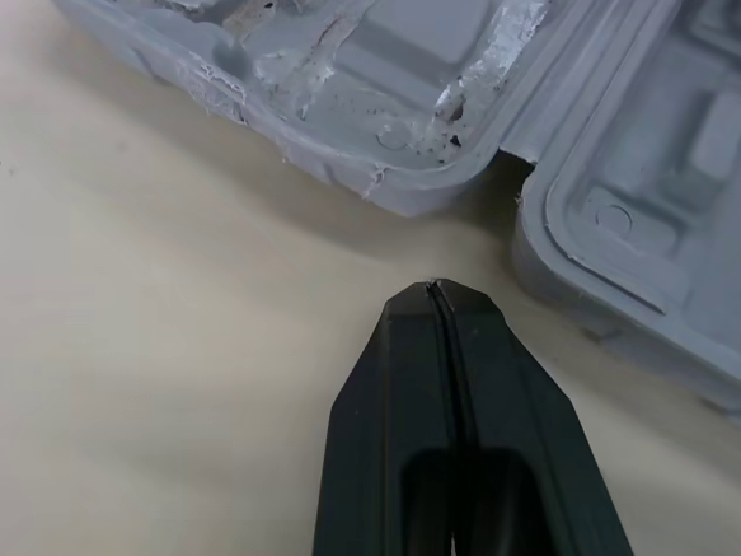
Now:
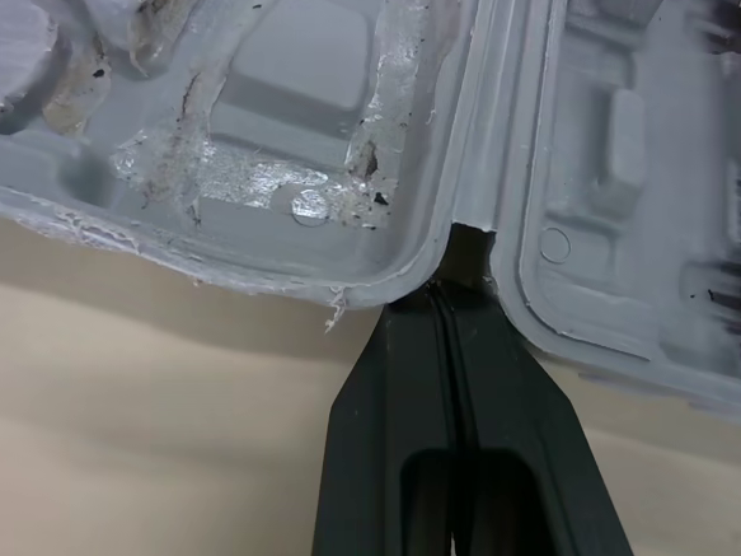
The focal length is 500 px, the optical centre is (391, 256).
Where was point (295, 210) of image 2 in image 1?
moved
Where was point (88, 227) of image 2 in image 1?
moved
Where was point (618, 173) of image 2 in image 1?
moved
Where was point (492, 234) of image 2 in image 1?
moved
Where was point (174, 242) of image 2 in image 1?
moved
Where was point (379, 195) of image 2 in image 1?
moved
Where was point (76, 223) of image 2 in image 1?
moved
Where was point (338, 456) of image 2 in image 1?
on the gripper
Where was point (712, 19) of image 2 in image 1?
out of view
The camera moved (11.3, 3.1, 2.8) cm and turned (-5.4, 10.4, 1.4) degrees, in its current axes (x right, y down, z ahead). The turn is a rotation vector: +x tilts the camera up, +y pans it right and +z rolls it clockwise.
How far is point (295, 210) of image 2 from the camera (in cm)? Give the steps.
Same point in image 1: it moved, so can't triangulate
Depth by eye ≈ 10.0 cm
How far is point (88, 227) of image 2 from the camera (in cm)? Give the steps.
Same point in image 1: it moved, so can't triangulate
Depth by eye ≈ 7.3 cm
